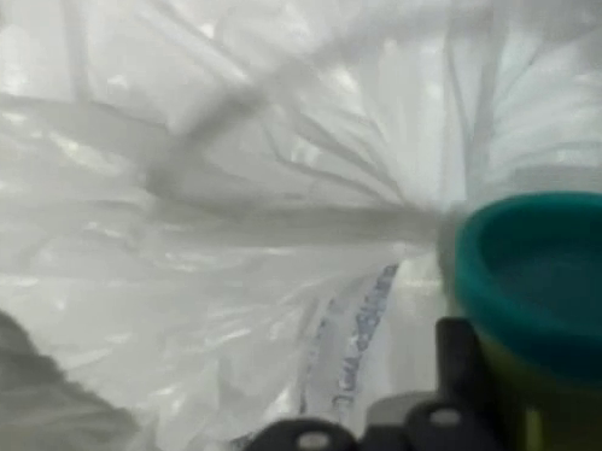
**Question:** Would you say pixel (x=88, y=144) lies more than 4 inches from where the camera is? Reply YES or NO.
**Answer:** YES

**Question:** What is the distance between the camera and pixel (x=334, y=185)?
**Answer:** 7 inches

**Question:** Compute the norm of the vector from pixel (x=596, y=339) to pixel (x=309, y=392).
**Answer:** 3 inches

**Question:** How far is pixel (x=370, y=150) away from pixel (x=88, y=144)?
**Answer:** 2 inches

**Question:** Could you estimate how far pixel (x=370, y=150) is from the camera?
**Answer:** 7 inches

**Question:** closest to cam between pixel (x=596, y=339) and pixel (x=278, y=110)?
**Answer:** pixel (x=596, y=339)

**Question:** What is the distance between pixel (x=433, y=282) and pixel (x=278, y=110), measured point to point?
**Answer:** 2 inches

**Question:** How much distance separates the camera from pixel (x=433, y=282)?
**Answer:** 7 inches

